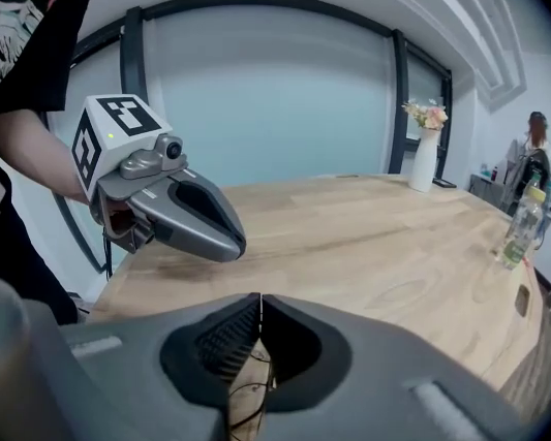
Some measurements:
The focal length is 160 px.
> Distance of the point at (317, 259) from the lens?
239 millimetres
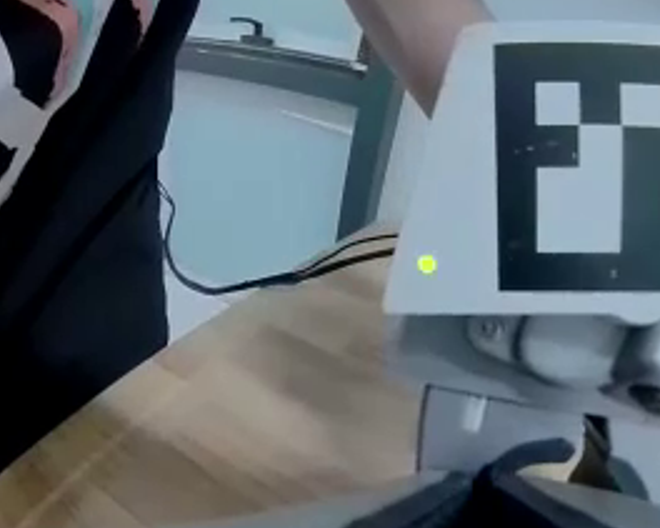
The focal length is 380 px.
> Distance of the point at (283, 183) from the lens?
1200 millimetres
